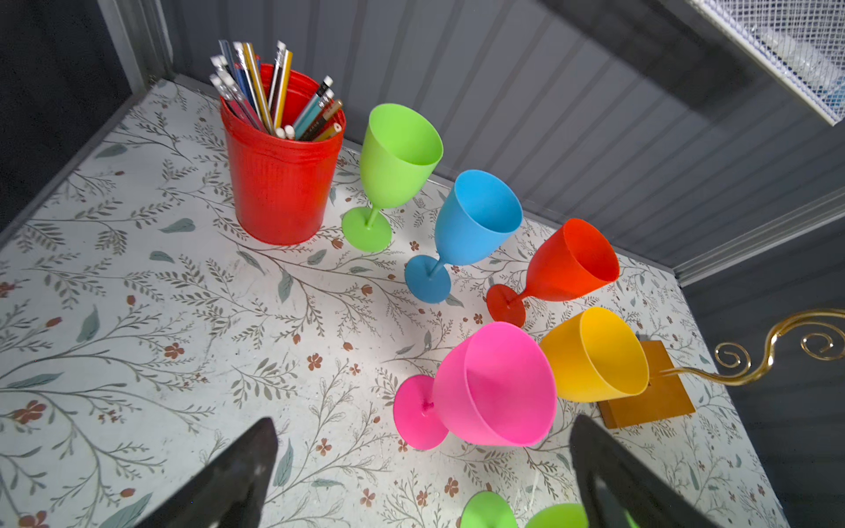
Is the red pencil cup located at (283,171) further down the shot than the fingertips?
No.
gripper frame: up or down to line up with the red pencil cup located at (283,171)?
Move the gripper up.
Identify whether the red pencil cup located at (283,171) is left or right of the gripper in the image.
I'm going with left.
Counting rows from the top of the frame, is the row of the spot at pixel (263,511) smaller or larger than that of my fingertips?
The row number is larger for the spot at pixel (263,511).
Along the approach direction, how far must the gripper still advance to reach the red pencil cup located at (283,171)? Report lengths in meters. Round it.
About 0.23 meters.
